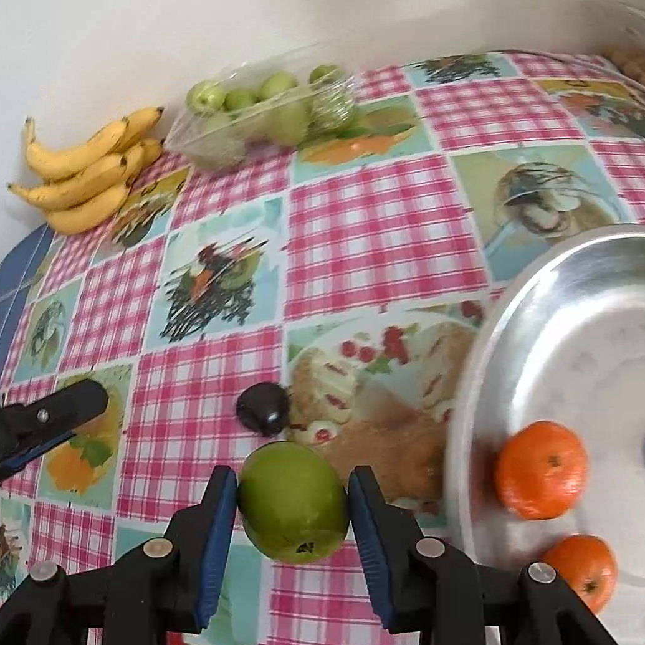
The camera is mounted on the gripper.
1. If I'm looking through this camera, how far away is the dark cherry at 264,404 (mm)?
195 mm
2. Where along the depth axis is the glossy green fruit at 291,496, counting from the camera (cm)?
11.1 cm
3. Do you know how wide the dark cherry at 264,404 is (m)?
0.029 m
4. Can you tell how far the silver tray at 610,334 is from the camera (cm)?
14.5 cm
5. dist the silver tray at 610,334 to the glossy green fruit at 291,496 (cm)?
17.8 cm
